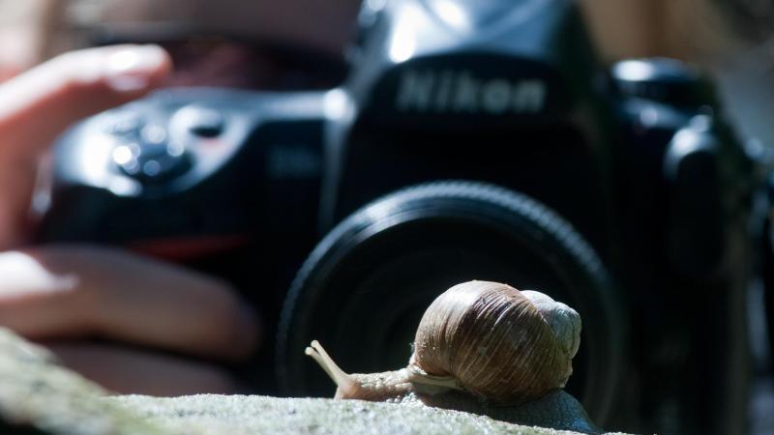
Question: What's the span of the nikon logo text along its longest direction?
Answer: 1.2 inches

